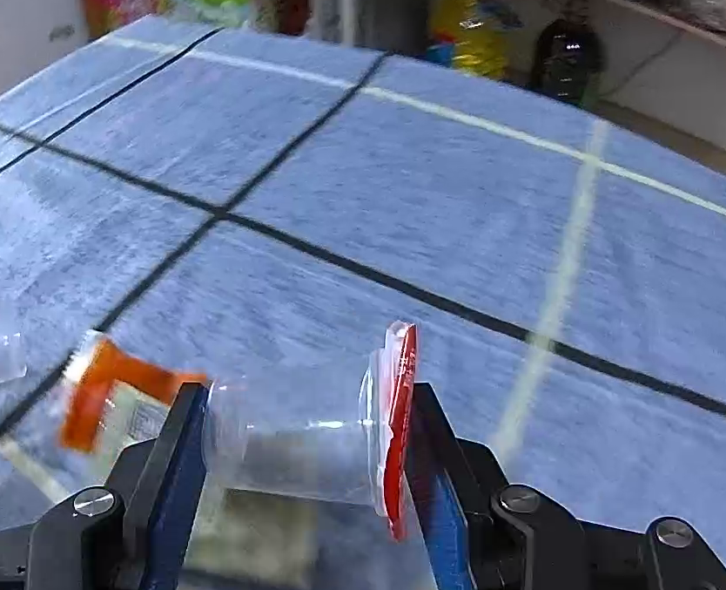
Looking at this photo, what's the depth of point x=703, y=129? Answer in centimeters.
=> Approx. 97.0 centimeters.
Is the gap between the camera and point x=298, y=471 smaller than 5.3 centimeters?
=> Nope.
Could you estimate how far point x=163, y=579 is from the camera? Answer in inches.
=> Approx. 2.7 inches.
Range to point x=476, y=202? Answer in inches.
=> Approx. 10.9 inches.
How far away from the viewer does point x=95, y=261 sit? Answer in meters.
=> Approx. 0.237 meters.
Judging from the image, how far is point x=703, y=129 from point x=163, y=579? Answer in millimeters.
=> Approx. 1263 millimeters.
